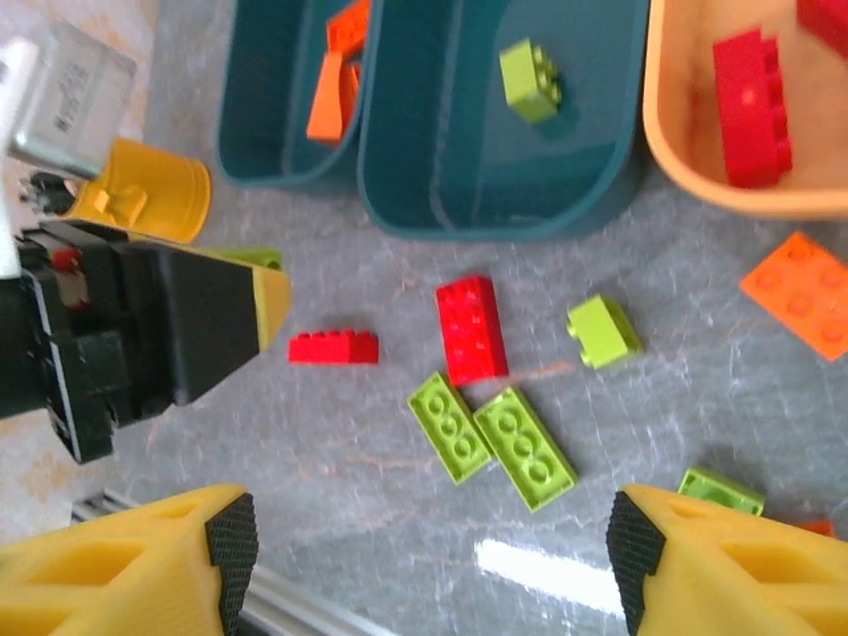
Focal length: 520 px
Checking the small green lego at pixel (537, 467) against the orange lego at pixel (799, 284), the one with less depth is the orange lego.
The picture puts the orange tub at a depth of 9.5 in.
The longest side of the small green lego at pixel (537, 467) is approximately 2.5 in.
Measured end to end, the green cube at pixel (437, 404) is approximately 2.5 in.
